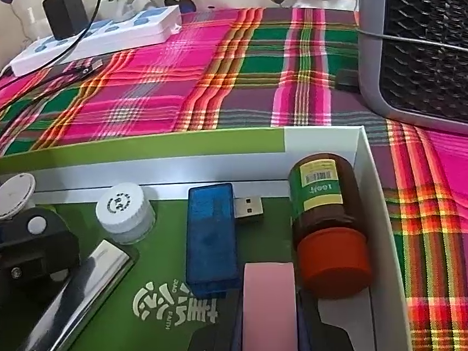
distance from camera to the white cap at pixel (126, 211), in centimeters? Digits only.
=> 15.0
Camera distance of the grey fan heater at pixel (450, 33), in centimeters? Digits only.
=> 14.5
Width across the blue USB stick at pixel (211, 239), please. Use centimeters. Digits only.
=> 2.2
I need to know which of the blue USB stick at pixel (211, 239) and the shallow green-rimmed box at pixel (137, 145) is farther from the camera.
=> shallow green-rimmed box
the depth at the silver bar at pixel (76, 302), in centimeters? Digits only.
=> 13.1
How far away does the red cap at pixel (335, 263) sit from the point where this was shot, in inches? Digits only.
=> 4.6
